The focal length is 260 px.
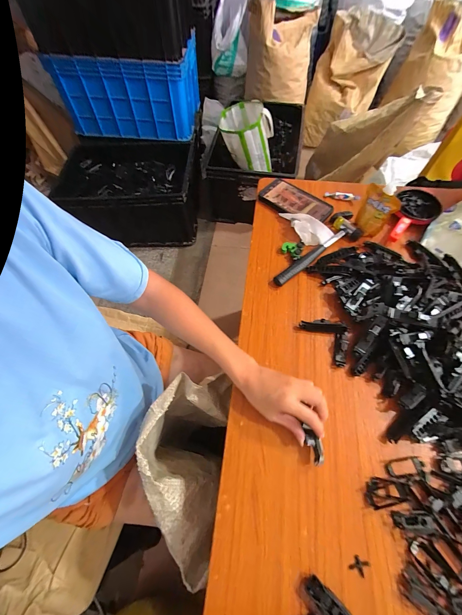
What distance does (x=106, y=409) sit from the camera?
348 millimetres

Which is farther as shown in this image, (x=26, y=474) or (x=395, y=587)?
(x=395, y=587)

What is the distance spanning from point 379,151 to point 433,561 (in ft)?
4.20

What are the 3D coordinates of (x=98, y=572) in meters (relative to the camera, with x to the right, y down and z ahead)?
(-0.266, 0.534, 0.522)

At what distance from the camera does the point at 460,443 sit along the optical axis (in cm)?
36.2

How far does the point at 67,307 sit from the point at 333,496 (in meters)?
0.40

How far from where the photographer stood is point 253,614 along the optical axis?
29.4 cm

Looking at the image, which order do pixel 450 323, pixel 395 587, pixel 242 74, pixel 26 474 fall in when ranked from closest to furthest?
1. pixel 26 474
2. pixel 395 587
3. pixel 450 323
4. pixel 242 74

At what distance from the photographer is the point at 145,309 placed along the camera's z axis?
39.6 centimetres

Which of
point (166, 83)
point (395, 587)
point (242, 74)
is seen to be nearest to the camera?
point (395, 587)

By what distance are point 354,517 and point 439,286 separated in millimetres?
384

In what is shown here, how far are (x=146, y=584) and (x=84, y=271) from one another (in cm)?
95.6

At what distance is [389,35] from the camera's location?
151.4 centimetres

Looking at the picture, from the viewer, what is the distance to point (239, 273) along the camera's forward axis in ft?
4.32

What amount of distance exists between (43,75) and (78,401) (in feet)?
6.66

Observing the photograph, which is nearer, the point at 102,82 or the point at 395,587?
the point at 395,587

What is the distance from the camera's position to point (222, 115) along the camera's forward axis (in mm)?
1136

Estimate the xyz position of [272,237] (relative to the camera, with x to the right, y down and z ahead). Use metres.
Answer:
(0.089, -0.151, 0.558)

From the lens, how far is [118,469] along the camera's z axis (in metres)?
0.48

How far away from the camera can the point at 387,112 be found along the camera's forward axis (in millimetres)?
1090

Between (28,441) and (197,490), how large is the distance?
29.4 centimetres

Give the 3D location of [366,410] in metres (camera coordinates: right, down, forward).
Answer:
(0.208, 0.158, 0.397)
